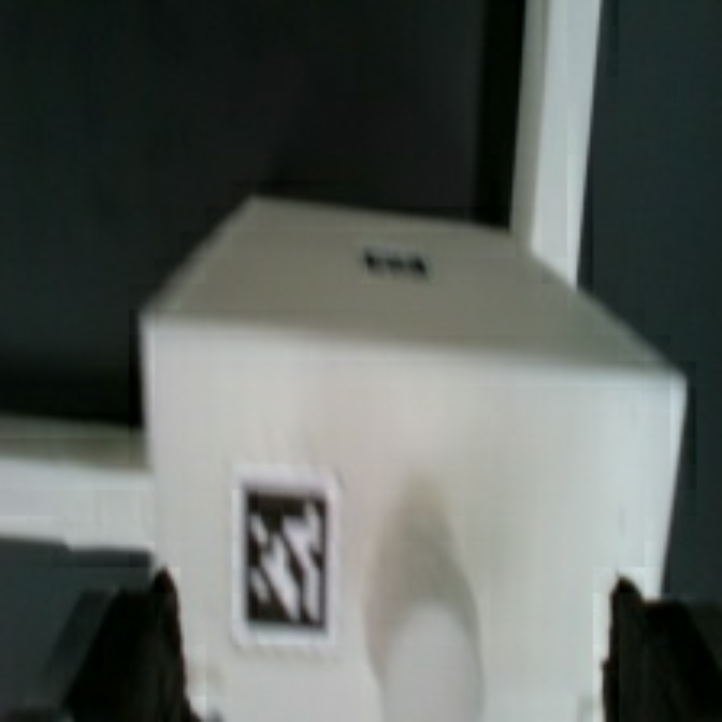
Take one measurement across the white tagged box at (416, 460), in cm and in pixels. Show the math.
Physical span ~ 11.7 cm
Edges: (149, 460), (678, 460)
Apparent span = 678 - 149 = 529 px
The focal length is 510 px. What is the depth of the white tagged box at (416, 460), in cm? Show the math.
Depth = focal length * physical span / apparent span = 510 * 11.7 / 529 = 11.3 cm
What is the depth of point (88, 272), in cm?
24.1
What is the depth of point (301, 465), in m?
0.11
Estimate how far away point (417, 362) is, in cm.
11.1
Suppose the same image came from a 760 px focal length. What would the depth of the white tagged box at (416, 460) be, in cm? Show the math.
Depth = focal length * physical span / apparent span = 760 * 11.7 / 529 = 16.8 cm
